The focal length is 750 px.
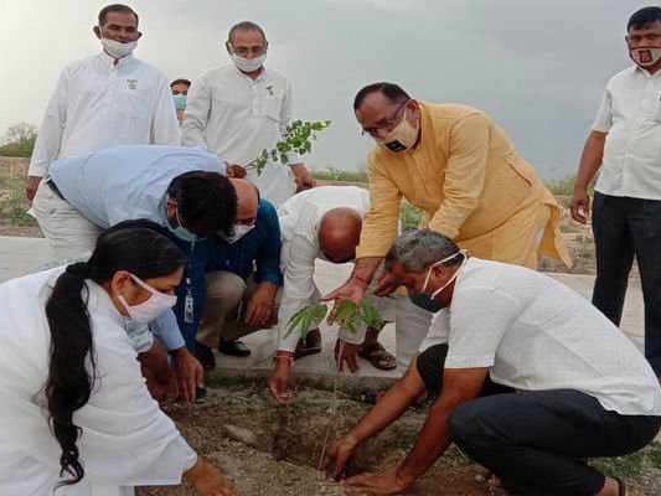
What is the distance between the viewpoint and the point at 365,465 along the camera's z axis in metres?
3.21

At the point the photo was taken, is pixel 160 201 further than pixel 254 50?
No

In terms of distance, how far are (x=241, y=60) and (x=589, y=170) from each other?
6.90 feet

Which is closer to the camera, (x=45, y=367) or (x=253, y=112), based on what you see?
(x=45, y=367)

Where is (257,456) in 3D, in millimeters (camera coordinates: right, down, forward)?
(-290, 828, 2980)

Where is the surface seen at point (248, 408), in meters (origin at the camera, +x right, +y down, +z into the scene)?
(-0.38, 0.74, 3.49)

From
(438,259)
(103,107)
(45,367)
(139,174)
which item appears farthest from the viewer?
(103,107)

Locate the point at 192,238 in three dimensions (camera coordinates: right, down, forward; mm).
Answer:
(-541, -37, 2948)

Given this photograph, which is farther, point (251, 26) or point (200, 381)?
point (251, 26)

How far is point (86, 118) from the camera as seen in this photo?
415cm

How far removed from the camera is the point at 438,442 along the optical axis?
2.51 metres

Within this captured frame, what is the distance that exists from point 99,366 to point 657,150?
2903 mm

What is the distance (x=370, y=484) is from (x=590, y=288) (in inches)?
178

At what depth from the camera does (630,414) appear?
2424 mm

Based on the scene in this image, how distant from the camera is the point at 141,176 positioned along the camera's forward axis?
114 inches

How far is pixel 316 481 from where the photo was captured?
2.81m

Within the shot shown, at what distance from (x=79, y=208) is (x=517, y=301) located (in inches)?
75.2

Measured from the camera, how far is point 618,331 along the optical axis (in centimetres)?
254

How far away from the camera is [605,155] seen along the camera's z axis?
390 centimetres

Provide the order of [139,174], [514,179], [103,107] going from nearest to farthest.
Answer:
1. [139,174]
2. [514,179]
3. [103,107]

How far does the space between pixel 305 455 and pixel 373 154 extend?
138 cm

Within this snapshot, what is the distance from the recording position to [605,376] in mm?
2435

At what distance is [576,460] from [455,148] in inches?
54.2
